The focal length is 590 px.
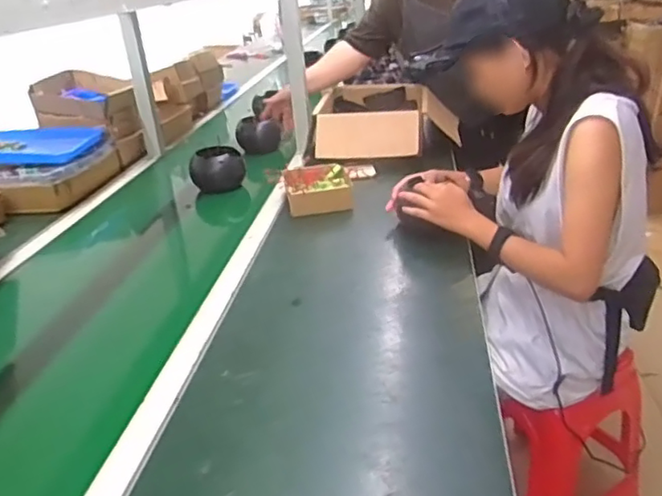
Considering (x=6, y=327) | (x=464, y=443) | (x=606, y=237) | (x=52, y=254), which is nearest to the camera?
(x=464, y=443)

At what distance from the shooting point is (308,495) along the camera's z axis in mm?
607

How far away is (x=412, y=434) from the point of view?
0.670m

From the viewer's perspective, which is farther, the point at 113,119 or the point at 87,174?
the point at 113,119

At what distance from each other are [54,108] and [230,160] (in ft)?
1.724

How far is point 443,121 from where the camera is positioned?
1.617 m

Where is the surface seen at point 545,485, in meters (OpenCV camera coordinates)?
(0.432, 0.479, 1.169)

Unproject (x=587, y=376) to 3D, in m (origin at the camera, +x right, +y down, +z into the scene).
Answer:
(0.480, 0.240, 1.078)

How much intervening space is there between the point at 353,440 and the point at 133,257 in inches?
47.42

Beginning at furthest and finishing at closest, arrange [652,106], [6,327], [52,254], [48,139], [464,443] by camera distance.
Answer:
[652,106]
[48,139]
[52,254]
[6,327]
[464,443]

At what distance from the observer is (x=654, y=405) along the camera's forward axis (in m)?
1.603

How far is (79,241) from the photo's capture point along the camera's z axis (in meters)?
1.459

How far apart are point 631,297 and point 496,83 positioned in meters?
0.471

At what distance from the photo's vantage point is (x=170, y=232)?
1.856 metres

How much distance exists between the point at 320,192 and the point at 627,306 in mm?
661

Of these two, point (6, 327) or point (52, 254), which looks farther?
point (52, 254)

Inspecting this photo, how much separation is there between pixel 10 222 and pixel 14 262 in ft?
0.724

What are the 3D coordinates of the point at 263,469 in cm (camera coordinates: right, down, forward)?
(-7.4, 24.3, 65.6)

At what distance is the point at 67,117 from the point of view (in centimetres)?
162.2

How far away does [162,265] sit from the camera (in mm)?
1806

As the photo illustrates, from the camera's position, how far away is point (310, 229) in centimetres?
121.5

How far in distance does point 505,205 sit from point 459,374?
435mm

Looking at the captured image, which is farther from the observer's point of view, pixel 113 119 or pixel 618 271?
pixel 113 119
